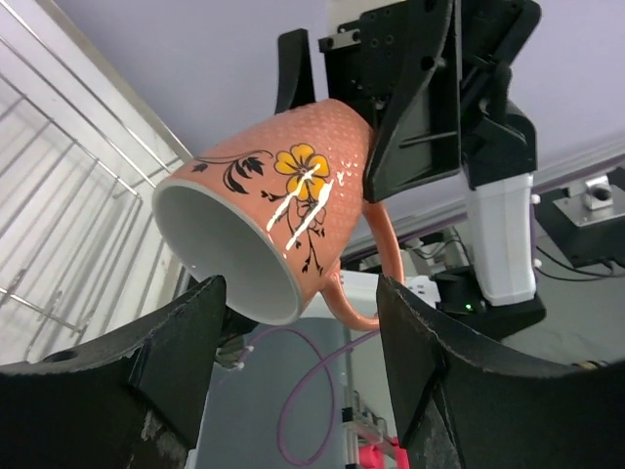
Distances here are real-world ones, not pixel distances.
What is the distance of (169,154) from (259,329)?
0.332m

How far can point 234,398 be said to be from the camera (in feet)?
1.829

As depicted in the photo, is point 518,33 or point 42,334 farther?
point 42,334

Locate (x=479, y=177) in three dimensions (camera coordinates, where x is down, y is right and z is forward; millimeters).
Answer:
(-51, 135, 318)

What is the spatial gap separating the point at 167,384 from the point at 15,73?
0.480 meters

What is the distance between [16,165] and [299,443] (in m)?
0.592

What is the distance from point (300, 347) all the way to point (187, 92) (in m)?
0.532

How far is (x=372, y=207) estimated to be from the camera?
0.636ft

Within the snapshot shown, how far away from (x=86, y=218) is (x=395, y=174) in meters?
0.384

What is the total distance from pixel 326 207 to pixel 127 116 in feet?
1.679

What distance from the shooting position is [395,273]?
202 mm

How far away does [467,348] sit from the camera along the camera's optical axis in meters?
0.076

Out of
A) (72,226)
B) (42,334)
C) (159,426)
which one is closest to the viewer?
(159,426)

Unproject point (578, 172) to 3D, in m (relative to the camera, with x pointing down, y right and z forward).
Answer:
(-0.124, 0.494, 0.716)

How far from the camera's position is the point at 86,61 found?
0.511 meters

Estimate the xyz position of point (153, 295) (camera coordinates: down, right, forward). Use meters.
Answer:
(0.074, -0.212, 0.486)

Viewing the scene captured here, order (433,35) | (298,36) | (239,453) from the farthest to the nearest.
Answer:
(239,453)
(298,36)
(433,35)

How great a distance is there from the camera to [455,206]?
31.18 inches

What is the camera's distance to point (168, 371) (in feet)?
0.309

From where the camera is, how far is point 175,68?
0.583 metres

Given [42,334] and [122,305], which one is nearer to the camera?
[42,334]

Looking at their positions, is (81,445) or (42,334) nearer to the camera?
(81,445)

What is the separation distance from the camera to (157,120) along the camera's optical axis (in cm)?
58.4
